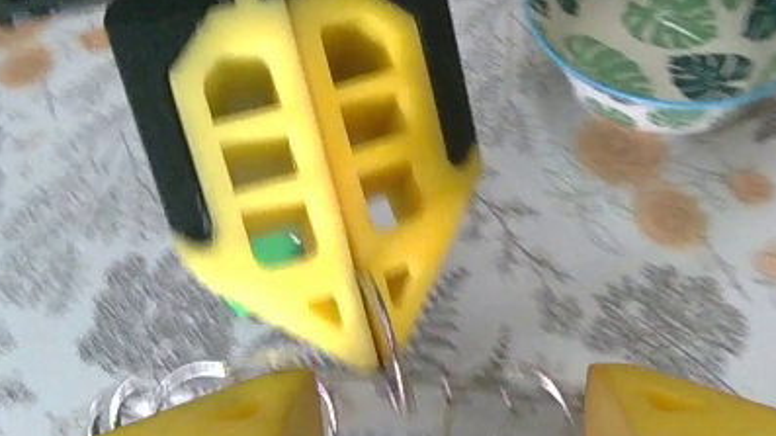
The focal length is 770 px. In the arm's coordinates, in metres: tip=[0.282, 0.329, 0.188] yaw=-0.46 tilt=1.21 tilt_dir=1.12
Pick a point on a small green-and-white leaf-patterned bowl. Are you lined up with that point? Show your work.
Small green-and-white leaf-patterned bowl: at (675, 14)
Spot straight below the gripper: below the picture
Offset right in the picture: about 0.112 m
Offset up in the picture: about 0.254 m
Picture right, in the arm's axes = (cos(yaw), sin(yaw)) = (cos(-0.46), sin(-0.46)) = (0.896, -0.444)
Picture up, in the arm's axes = (-sin(yaw), cos(yaw)) = (0.444, 0.896)
Move = offset right * picture right + offset up * picture up = 0.112 * (0.896, -0.444) + 0.254 * (0.444, 0.896) = (0.213, 0.178) m
New position = tip + move = (0.282, 0.329) + (0.213, 0.178) = (0.495, 0.507) m
Distance to move = sqrt(0.213^2 + 0.178^2) = 0.278 m
Lined up (within 0.02 m)? 0.278 >= 0.02, so no
